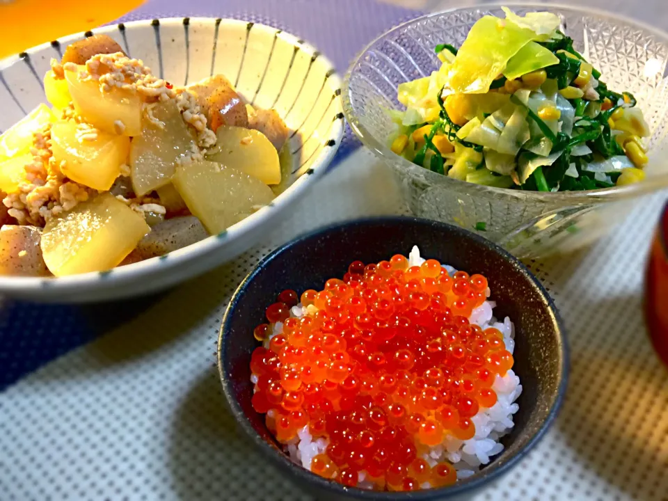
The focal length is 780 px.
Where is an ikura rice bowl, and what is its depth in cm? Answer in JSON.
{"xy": [388, 374], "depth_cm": 25.5}
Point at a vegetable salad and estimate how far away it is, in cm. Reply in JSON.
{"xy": [521, 112], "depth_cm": 31.9}
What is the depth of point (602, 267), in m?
0.32
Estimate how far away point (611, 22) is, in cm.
36.3
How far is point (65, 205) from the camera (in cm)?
29.7
